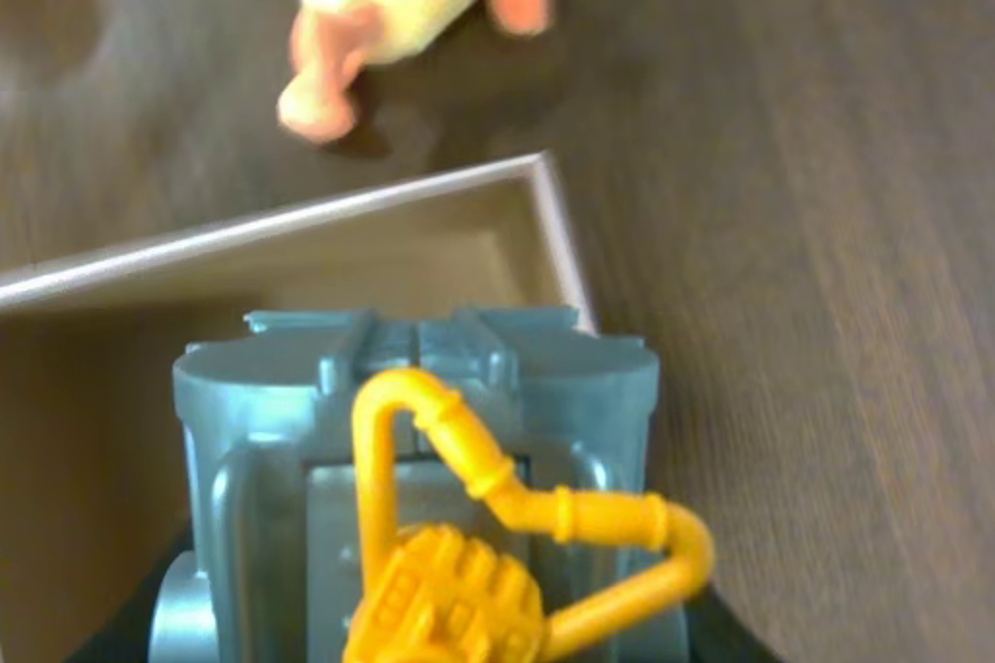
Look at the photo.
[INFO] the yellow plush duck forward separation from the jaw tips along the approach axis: 19.4 cm
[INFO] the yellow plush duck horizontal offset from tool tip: 1.3 cm to the left
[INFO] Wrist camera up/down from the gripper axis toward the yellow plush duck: up
